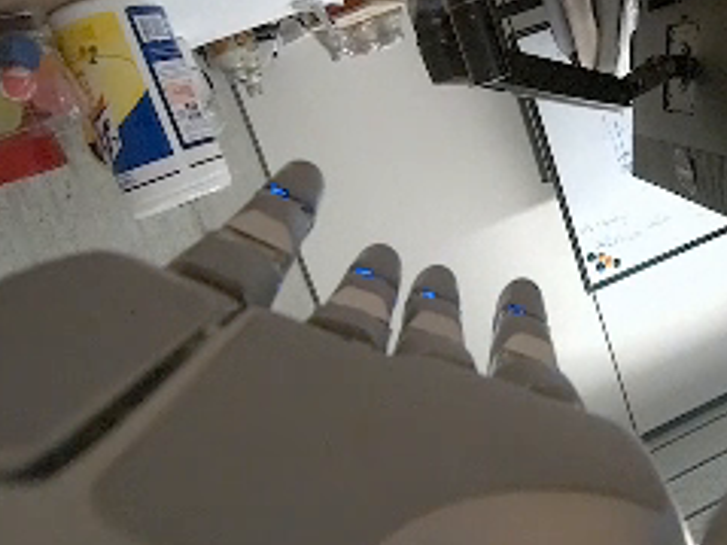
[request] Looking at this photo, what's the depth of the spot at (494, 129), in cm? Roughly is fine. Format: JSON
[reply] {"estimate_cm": 216}
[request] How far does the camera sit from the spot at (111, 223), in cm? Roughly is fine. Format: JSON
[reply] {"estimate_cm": 117}
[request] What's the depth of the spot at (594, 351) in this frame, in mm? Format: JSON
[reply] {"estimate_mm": 2314}
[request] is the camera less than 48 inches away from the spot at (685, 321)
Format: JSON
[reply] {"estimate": false}
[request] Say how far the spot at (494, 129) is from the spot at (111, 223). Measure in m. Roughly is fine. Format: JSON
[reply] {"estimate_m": 1.30}
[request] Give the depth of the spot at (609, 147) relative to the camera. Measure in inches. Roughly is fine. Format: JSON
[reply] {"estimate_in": 76}
